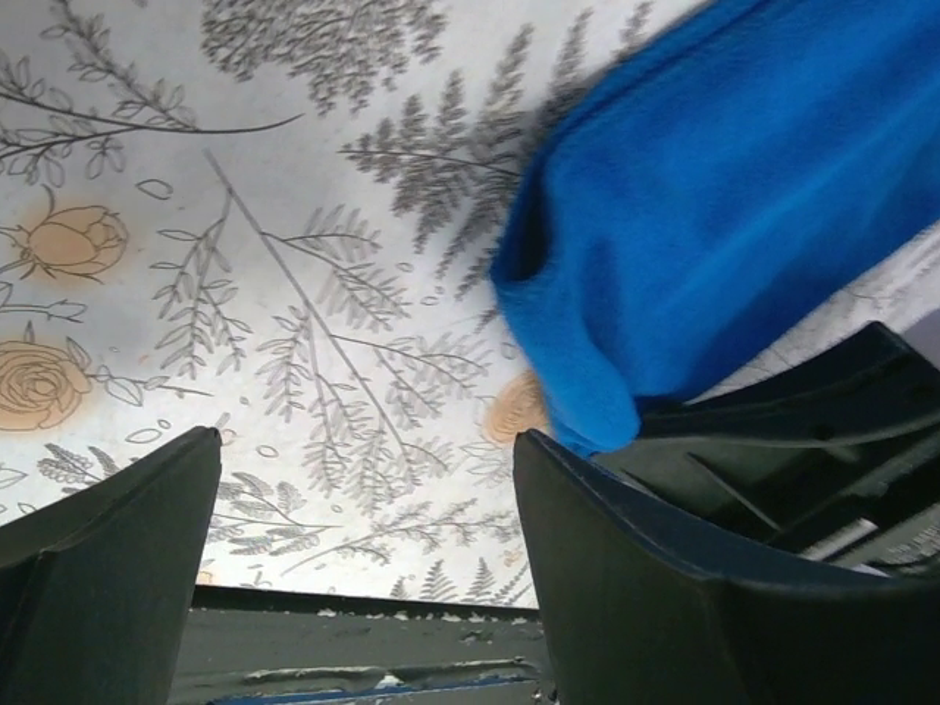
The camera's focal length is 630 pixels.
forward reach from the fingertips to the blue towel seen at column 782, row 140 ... 4 inches.
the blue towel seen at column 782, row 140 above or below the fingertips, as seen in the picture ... Above.
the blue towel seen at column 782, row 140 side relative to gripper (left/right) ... Right.
